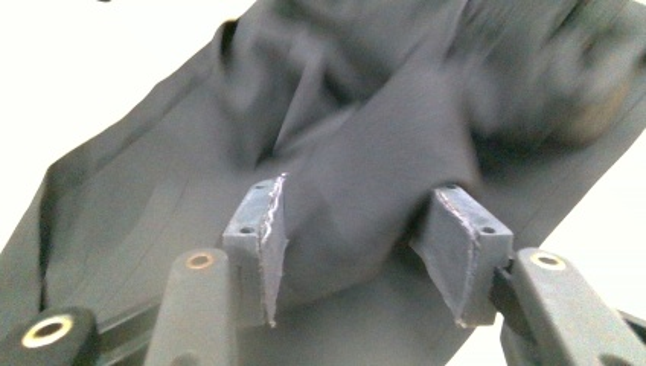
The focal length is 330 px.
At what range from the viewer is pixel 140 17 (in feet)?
0.95

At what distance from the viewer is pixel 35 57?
274 millimetres

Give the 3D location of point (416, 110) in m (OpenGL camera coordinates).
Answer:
(0.033, 0.025, -0.117)

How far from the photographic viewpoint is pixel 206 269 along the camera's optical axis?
0.212ft

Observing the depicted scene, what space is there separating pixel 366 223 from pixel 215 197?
128 millimetres

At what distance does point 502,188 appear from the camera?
0.536ft

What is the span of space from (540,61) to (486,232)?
10.4cm

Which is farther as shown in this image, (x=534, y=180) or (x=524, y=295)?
(x=534, y=180)

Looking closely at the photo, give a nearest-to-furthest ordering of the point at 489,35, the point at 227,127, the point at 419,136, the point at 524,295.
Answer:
the point at 524,295
the point at 419,136
the point at 489,35
the point at 227,127

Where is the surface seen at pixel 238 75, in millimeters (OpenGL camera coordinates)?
(-57, 73, -225)

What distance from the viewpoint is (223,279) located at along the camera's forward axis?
0.06 m

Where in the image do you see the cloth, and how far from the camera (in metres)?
[358,206], 0.114 metres

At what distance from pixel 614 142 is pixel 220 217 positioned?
0.21 m

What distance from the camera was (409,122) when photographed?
11.6 cm

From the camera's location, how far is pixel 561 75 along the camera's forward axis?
0.13m

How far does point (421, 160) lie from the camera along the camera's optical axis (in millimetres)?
104

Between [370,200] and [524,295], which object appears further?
[370,200]

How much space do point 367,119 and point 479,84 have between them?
66 mm
